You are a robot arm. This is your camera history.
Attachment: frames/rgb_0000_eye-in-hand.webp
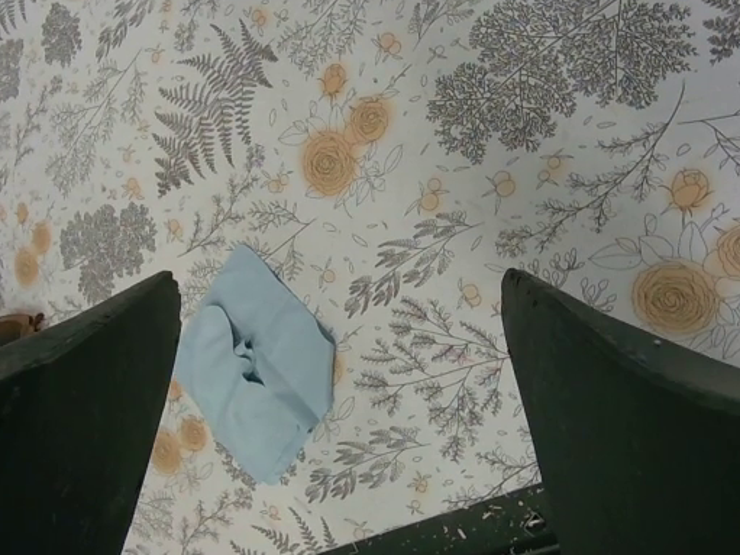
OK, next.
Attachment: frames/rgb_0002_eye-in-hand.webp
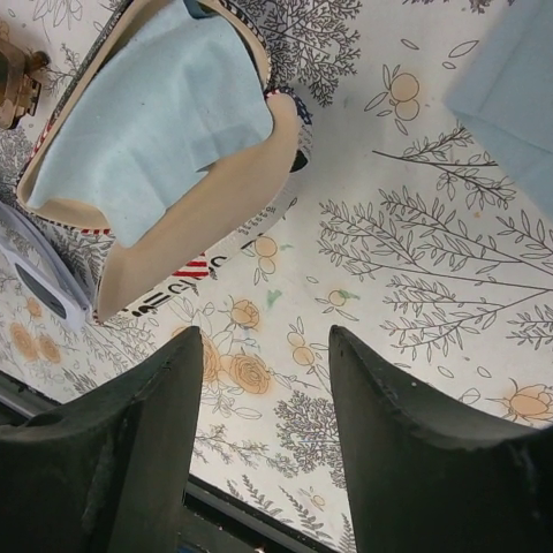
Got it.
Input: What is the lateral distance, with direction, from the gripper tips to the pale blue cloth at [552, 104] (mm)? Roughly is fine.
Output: right 92
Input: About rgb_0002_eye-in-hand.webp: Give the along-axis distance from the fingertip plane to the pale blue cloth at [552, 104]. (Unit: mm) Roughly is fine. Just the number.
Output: 52
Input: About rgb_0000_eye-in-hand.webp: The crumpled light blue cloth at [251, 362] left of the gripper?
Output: yes
